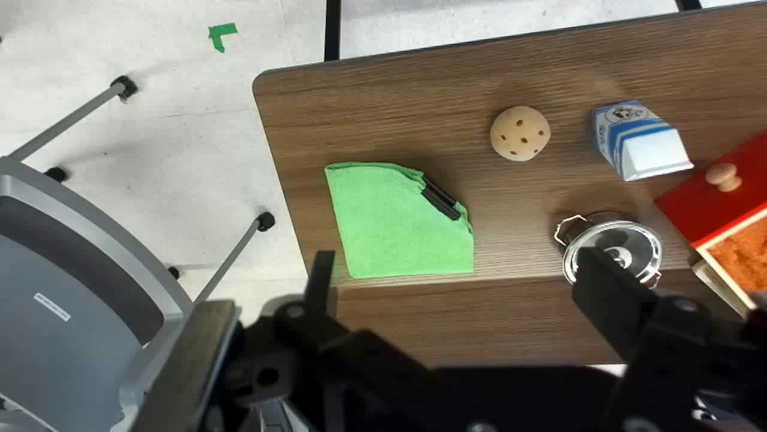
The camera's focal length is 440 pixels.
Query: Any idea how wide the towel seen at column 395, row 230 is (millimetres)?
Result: 147 millimetres
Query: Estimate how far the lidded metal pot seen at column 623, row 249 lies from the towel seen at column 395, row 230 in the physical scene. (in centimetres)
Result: 24.5 centimetres
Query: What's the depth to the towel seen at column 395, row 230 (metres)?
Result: 0.503 metres
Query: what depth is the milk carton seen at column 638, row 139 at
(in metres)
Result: 0.343 metres
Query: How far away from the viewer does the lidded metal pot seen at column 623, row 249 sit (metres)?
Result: 0.470 metres
